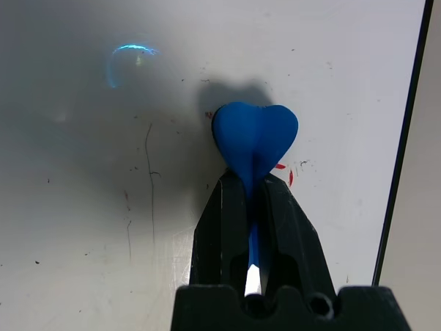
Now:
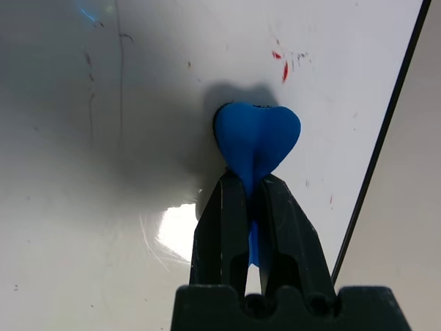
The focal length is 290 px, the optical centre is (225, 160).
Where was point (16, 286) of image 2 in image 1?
out of view
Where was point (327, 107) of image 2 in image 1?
[332, 203]
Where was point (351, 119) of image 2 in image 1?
[356, 210]
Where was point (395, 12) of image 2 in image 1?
[382, 120]
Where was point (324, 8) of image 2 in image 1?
[321, 128]
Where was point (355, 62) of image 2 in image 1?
[353, 164]
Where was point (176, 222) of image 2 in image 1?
hidden
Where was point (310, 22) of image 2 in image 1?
[311, 140]
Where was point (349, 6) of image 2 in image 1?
[342, 123]
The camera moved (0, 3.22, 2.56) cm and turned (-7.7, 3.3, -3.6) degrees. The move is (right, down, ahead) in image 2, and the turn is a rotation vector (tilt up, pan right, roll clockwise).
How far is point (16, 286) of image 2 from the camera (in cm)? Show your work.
Match in image 1: out of view, so can't triangulate
Estimated depth ≈ 11.9 cm
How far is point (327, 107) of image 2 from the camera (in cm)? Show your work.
Match in image 1: (332, 203)
Lens distortion: small
With the camera's turn undone = (332, 203) rotated by (7.7, -3.3, 3.6) degrees = (311, 169)
Disparity in y = 169 - 107 = 62 px
Pixels from centre = 169 - 160 = 9 px
Depth = (focal length * move down - pixels from centre * move ahead) / disparity = (290 * 3.22 - 9 * 2.56) / 62 = (933.8 - 23.04) / 62 = 910.76 / 62 = 14.7 cm
